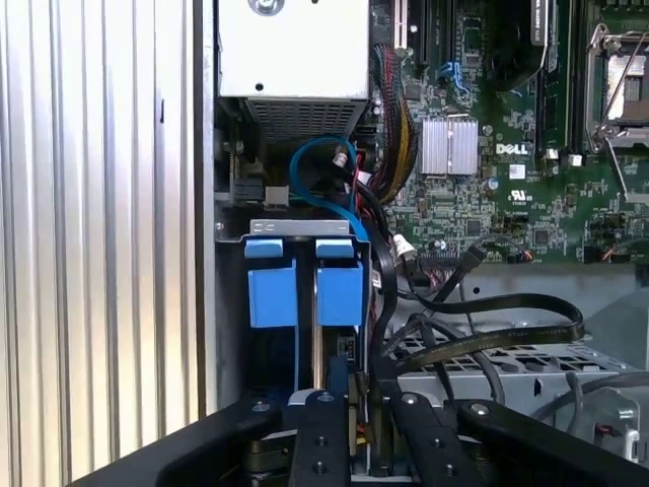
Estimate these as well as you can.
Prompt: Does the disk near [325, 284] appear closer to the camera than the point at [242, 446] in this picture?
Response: No.

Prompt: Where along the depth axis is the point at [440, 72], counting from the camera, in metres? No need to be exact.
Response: 0.31 m.

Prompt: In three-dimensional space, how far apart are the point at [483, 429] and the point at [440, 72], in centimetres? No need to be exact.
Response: 28 cm.

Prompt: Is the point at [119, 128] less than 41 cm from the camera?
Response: Yes.

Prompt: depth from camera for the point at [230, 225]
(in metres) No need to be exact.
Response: 0.19 m.

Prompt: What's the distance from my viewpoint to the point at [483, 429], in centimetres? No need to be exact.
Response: 10 cm.

